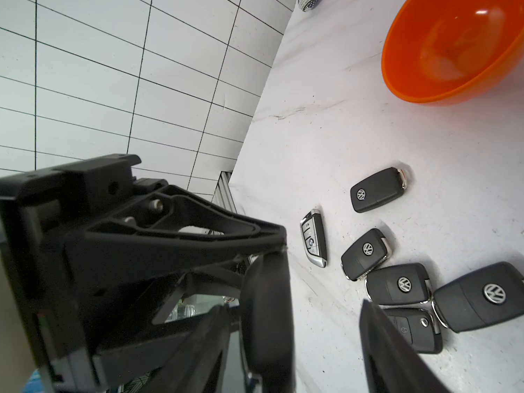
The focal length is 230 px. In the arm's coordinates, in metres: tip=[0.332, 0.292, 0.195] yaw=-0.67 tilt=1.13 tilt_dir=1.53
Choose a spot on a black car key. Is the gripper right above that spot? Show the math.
Black car key: pixel (491, 296)
Where the gripper would land: (293, 317)
Error right in the image ≈ 0.027 m
Error up in the image ≈ 0.003 m
Image right, in the arm's axes = (cos(yaw), sin(yaw)) = (cos(-0.67), sin(-0.67)) = (0.784, -0.621)
Image up, in the arm's axes = (-sin(yaw), cos(yaw)) = (0.621, 0.784)
Move = error right × image right + error up × image up = 0.027 × (0.784, -0.621) + 0.003 × (0.621, 0.784) = (0.023, -0.014) m
Goal = tip + move = (0.332, 0.292) + (0.023, -0.014) = (0.355, 0.278) m
Distance to move = √(0.023² + (-0.014)²) = 0.027 m
Lined up (within 0.02 m)? 0.027 ≥ 0.02, so no
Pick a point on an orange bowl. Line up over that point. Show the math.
Orange bowl: pixel (465, 24)
Where the gripper would land: (293, 317)
Error right in the image ≈ 0.061 m
Error up in the image ≈ 0.216 m
Image right, in the arm's axes = (cos(yaw), sin(yaw)) = (cos(-0.67), sin(-0.67)) = (0.784, -0.621)
Image up, in the arm's axes = (-sin(yaw), cos(yaw)) = (0.621, 0.784)
Move = error right × image right + error up × image up = 0.061 × (0.784, -0.621) + 0.216 × (0.621, 0.784) = (0.182, 0.131) m
Goal = tip + move = (0.332, 0.292) + (0.182, 0.131) = (0.514, 0.423) m
Distance to move = √(0.182² + 0.131²) = 0.224 m
Lined up before the move (within 0.02 m)? 0.224 ≥ 0.02, so no
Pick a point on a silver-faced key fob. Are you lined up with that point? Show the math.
Silver-faced key fob: pixel (312, 222)
Where the gripper would land: (293, 317)
Error right in the image ≈ -0.168 m (measured in the arm's xy plane; from this camera angle, the point appears right of the landing spot)
Error up in the image ≈ 0.086 m
Image right, in the arm's axes = (cos(yaw), sin(yaw)) = (cos(-0.67), sin(-0.67)) = (0.784, -0.621)
Image up, in the arm's axes = (-sin(yaw), cos(yaw)) = (0.621, 0.784)
Move = error right × image right + error up × image up = -0.168 × (0.784, -0.621) + 0.086 × (0.621, 0.784) = (-0.078, 0.172) m
Goal = tip + move = (0.332, 0.292) + (-0.078, 0.172) = (0.254, 0.464) m
Distance to move = √((-0.078)² + 0.172²) = 0.189 m
Lined up (within 0.02 m)? 0.189 ≥ 0.02, so no
